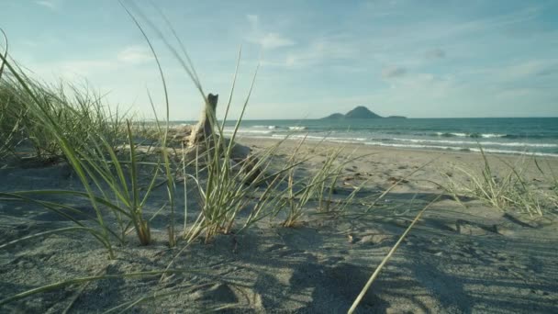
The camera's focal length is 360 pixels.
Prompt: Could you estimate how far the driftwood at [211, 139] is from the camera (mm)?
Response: around 3749 mm

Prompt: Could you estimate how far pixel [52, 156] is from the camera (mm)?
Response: around 2843 mm

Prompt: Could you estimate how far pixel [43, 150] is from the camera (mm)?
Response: around 2858 mm

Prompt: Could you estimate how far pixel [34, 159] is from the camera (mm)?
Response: around 2838 mm

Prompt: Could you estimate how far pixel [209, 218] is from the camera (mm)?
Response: around 2213 mm

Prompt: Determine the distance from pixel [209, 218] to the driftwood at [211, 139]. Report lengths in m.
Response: around 1.661 m

